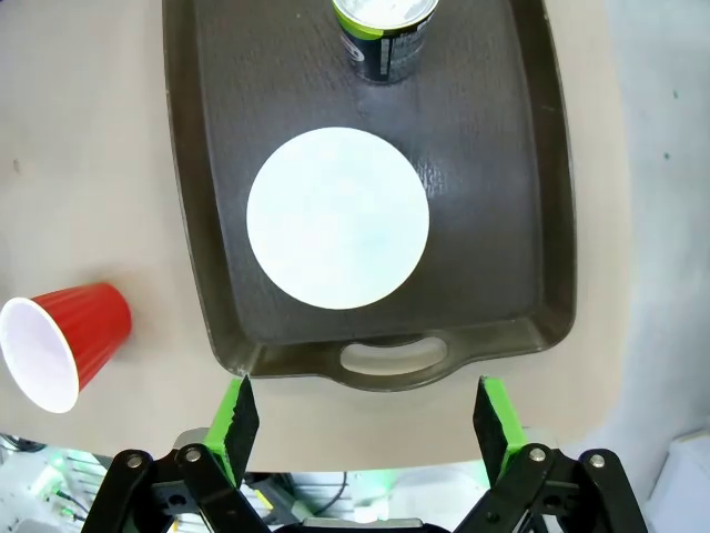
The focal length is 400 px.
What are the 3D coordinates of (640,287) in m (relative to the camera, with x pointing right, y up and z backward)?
(0.802, -0.036, -0.938)

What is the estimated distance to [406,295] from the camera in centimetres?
31.0

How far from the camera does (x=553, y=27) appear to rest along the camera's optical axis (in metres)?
0.250

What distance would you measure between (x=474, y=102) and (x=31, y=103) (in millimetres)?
429

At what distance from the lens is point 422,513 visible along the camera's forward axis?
0.463 meters

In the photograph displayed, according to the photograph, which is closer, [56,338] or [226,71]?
[56,338]

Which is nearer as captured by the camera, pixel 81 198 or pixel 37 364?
pixel 37 364

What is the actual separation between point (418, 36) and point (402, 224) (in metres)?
0.110

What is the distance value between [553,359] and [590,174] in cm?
15.9

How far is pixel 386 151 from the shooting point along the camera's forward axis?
0.232m

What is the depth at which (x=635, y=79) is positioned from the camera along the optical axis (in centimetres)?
79.1

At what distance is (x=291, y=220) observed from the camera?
0.244 m

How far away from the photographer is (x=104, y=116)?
0.961ft

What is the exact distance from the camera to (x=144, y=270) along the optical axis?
32.5cm

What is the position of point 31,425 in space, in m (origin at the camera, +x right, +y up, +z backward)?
(-0.454, -0.212, -0.401)

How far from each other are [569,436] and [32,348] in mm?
489

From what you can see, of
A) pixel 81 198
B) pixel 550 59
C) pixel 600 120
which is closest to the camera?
pixel 550 59

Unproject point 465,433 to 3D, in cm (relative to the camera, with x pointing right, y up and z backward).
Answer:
(10.0, -14.6, -34.1)

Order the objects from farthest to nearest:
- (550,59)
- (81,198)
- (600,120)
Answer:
(81,198) → (600,120) → (550,59)

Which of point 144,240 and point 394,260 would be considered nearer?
point 394,260

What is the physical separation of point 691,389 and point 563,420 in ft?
3.993

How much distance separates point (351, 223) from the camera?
242 millimetres

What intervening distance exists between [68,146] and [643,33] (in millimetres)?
1264
